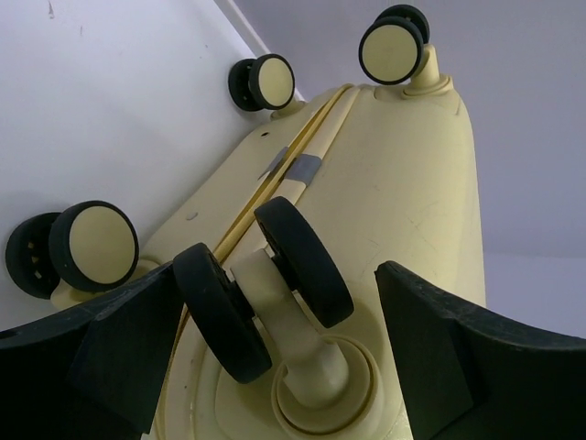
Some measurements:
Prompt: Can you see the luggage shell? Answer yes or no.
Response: yes

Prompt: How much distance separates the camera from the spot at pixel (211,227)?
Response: 9.7 inches

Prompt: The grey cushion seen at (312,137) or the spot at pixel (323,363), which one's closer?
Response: grey cushion not visible

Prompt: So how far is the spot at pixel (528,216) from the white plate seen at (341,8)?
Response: white plate not visible

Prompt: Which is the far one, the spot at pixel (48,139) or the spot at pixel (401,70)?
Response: the spot at pixel (401,70)

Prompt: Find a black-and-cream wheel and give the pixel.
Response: (298,261)

